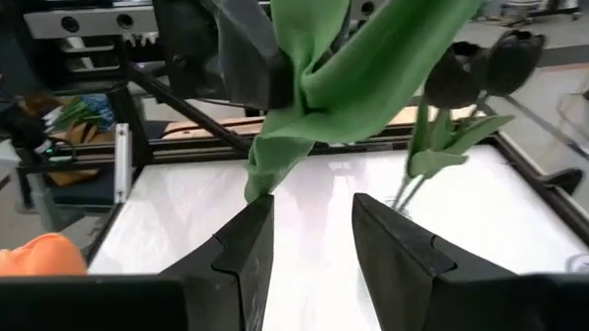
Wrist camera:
Q: If the photo is trimmed a little at a time from the bottom, which of the black tulip at x=517, y=49 or the leaf at x=486, y=126 gets cut off first?
A: the leaf
Q: If this photo were flipped left-to-right, on which side would the leaf at x=486, y=126 appear, left or right?
A: left
Q: Swiping the leaf at x=486, y=126 away from the gripper: right or left, from the camera's view?
A: right
